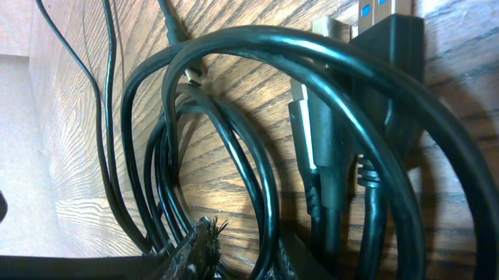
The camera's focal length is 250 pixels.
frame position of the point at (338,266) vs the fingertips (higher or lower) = Lower.
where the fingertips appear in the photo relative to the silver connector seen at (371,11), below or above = Below.
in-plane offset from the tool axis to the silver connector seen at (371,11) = Right: 1 inch, up: 3 inches.
